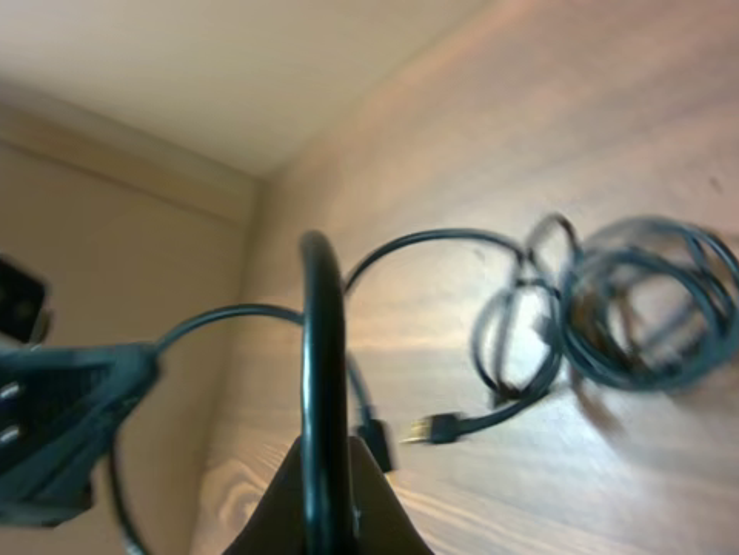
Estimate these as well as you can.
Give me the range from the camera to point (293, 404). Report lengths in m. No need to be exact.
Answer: 0.69 m.
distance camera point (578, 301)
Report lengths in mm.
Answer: 384 mm.
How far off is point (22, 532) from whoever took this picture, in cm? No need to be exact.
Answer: 72 cm.
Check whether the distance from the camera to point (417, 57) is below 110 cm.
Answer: Yes.
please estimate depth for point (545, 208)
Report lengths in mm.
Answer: 431 mm.
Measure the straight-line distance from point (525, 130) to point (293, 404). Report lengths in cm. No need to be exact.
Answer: 46 cm.
